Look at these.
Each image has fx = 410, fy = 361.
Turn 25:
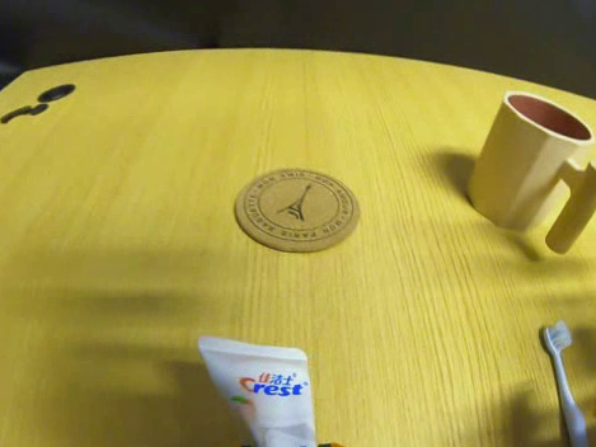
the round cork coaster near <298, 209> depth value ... 306 mm.
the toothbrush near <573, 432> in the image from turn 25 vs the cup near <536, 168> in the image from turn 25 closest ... The toothbrush.
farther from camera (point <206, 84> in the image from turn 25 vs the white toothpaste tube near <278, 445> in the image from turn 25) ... Point <206, 84> in the image from turn 25.
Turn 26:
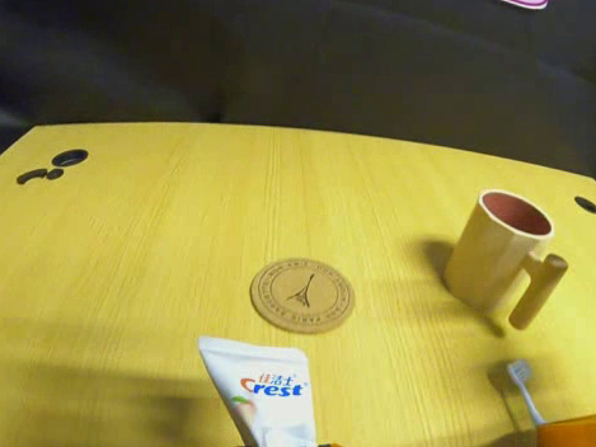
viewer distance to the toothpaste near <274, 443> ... 110 mm.
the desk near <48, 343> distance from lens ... 265 mm.
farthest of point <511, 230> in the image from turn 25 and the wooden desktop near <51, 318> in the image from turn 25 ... Point <511, 230> in the image from turn 25.
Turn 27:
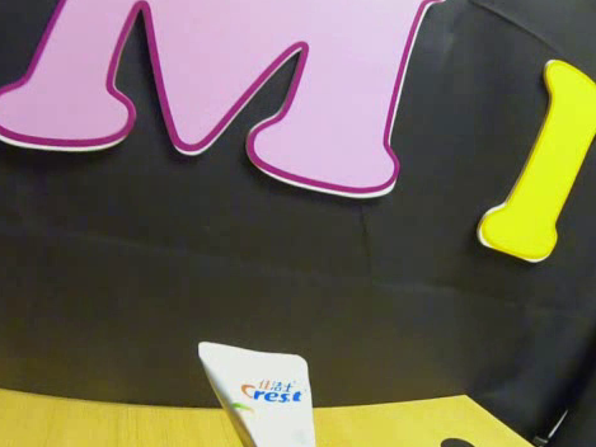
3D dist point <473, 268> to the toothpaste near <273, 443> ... 399 mm.
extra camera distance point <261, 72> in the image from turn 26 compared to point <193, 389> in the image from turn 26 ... 295 mm.
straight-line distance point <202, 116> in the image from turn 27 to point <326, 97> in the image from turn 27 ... 103 mm.
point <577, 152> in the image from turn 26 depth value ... 625 mm.
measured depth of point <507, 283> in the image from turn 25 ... 268 mm.
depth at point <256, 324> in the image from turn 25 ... 232 mm.
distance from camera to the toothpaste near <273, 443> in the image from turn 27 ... 114 mm.
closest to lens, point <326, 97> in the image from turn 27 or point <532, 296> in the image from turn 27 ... Point <326, 97> in the image from turn 27.
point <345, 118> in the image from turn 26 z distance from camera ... 614 mm.
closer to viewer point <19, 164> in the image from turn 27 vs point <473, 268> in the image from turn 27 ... Point <19, 164> in the image from turn 27.
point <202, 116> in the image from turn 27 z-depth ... 305 mm.
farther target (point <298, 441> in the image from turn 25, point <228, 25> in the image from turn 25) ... Point <228, 25> in the image from turn 25.
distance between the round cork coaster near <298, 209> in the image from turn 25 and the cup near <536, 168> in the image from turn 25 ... 181 mm.
